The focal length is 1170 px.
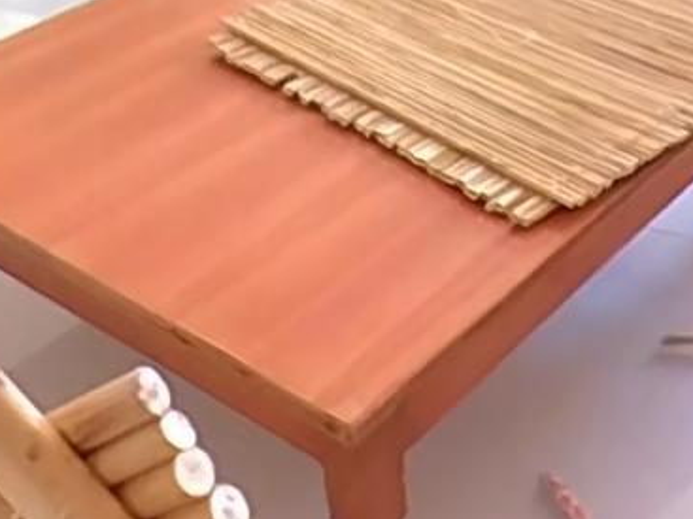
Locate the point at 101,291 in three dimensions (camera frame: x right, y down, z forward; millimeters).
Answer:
(-187, 24, 937)

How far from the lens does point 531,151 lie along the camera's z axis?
984 millimetres

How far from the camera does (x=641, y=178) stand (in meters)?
0.970

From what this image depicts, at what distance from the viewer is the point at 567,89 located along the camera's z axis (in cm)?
105.8

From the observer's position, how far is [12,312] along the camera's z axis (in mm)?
1296

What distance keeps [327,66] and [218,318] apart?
352 mm

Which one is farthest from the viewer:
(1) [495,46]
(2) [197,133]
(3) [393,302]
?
(1) [495,46]

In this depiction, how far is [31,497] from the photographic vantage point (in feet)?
0.723

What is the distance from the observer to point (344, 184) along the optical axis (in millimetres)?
971

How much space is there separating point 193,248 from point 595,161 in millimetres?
338

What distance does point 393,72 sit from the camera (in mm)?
1104

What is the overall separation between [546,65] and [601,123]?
112 millimetres

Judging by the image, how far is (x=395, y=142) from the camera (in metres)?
1.035

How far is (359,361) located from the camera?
0.828 metres

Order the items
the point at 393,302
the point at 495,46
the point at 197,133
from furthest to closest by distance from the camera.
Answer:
the point at 495,46 → the point at 197,133 → the point at 393,302

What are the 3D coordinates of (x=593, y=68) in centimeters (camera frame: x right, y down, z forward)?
(23.4, -18.0, 108.3)

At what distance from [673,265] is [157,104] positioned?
0.605m

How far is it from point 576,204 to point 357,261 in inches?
7.36

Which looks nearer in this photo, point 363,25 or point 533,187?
point 533,187

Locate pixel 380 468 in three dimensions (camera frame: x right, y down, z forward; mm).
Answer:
(26, 149, 848)

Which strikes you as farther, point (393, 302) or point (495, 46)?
point (495, 46)

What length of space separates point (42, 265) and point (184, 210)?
159 millimetres
